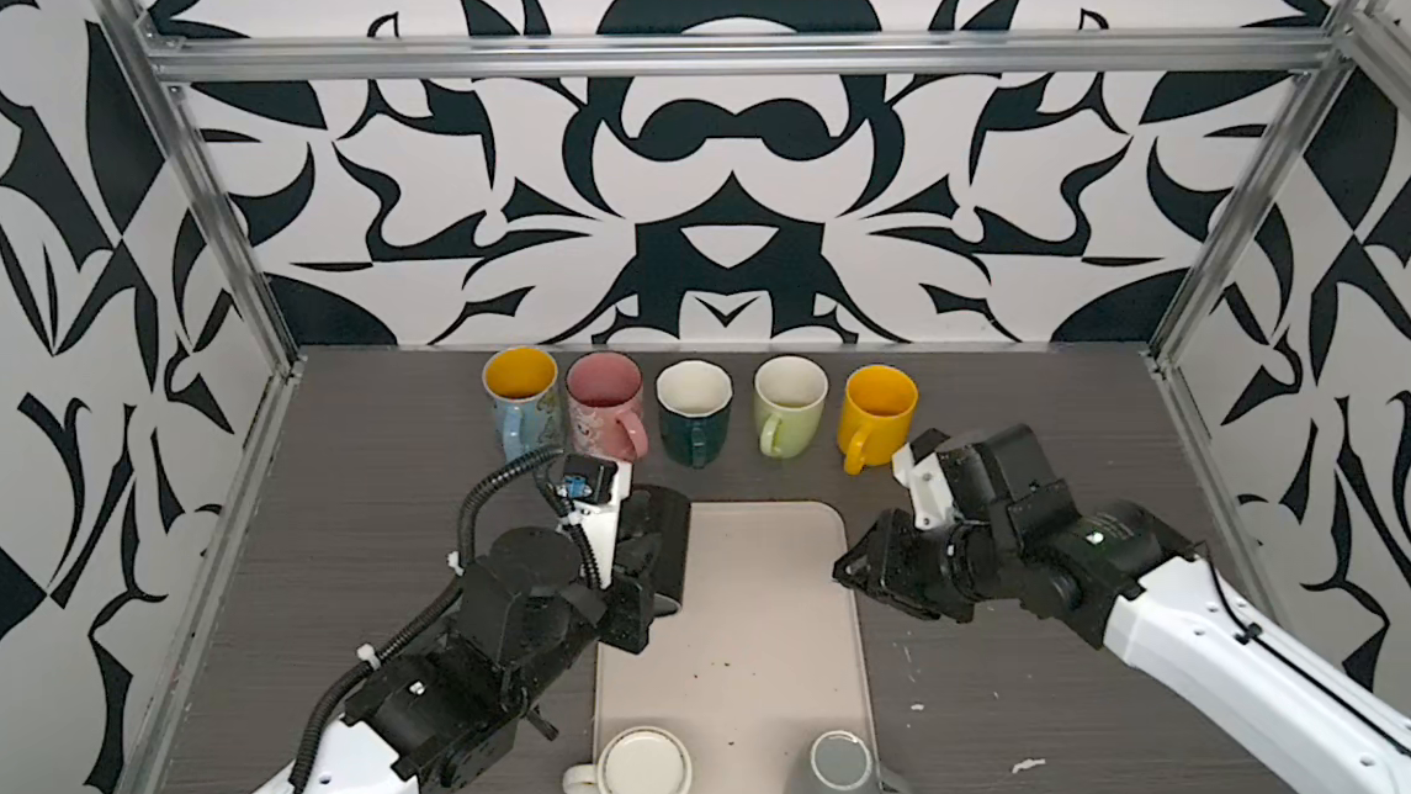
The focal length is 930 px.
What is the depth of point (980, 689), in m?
0.943
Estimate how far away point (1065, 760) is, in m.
0.889
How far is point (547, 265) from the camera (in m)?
1.181
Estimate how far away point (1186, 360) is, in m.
1.251
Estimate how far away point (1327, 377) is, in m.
0.984
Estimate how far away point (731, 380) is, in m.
1.056
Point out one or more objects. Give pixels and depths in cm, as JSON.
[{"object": "grey mug", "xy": [845, 784], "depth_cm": 77.6}, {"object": "dark green mug", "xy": [693, 398], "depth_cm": 108.9}, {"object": "aluminium frame", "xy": [179, 58], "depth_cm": 95.3}]
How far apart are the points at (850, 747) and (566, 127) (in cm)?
71.3
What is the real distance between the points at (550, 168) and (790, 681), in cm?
63.1
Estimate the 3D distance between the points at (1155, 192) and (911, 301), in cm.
30.6
